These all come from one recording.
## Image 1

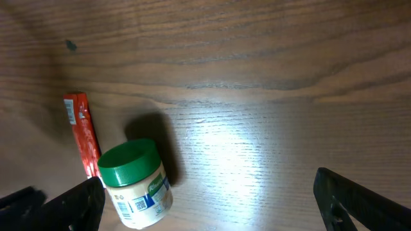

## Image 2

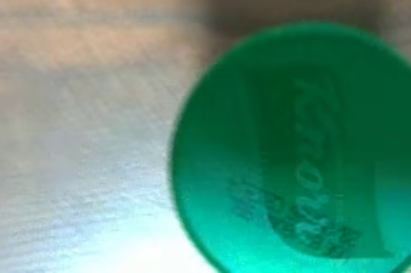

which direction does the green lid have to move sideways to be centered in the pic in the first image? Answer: right
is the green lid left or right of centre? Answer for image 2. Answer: right
